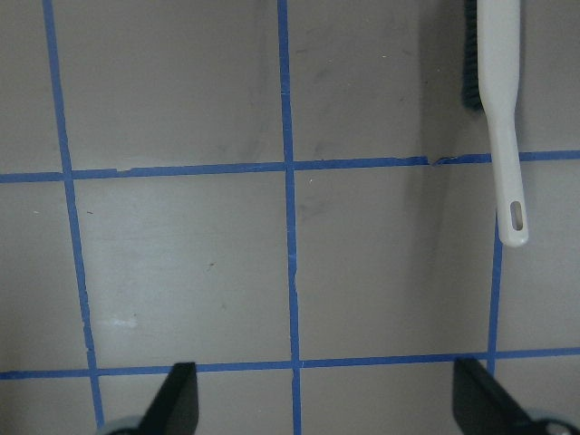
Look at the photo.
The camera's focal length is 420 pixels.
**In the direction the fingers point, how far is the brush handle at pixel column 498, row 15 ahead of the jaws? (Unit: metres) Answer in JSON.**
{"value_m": 0.250}

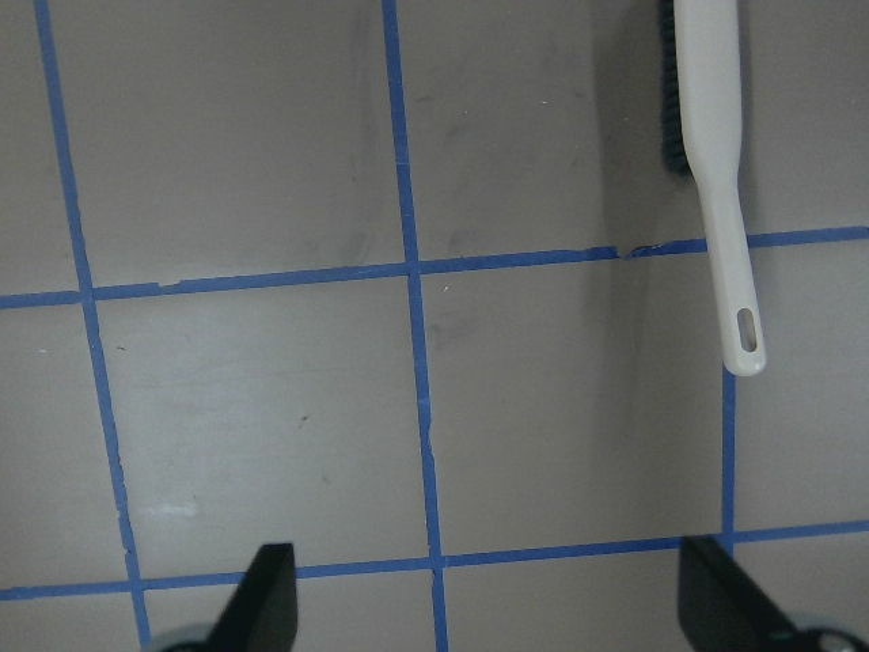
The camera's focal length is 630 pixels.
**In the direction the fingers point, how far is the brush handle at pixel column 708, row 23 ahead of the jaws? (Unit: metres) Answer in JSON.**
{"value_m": 0.259}

